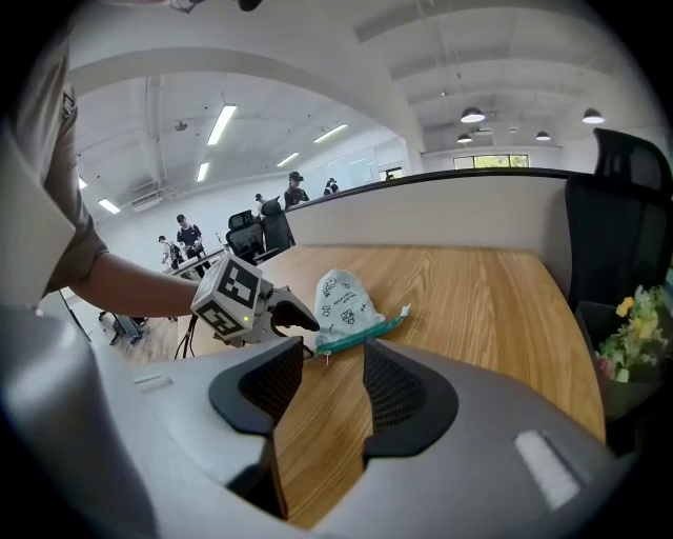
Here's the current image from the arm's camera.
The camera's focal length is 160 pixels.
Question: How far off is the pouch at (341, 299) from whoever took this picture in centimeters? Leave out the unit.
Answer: 32.5

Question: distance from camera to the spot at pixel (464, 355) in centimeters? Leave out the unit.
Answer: 18.3

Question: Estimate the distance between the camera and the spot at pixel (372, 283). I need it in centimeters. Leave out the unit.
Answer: 43.5

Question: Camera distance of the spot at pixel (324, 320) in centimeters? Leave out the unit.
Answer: 30.7

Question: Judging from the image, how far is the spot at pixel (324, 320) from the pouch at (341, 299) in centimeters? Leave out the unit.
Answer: 5.5

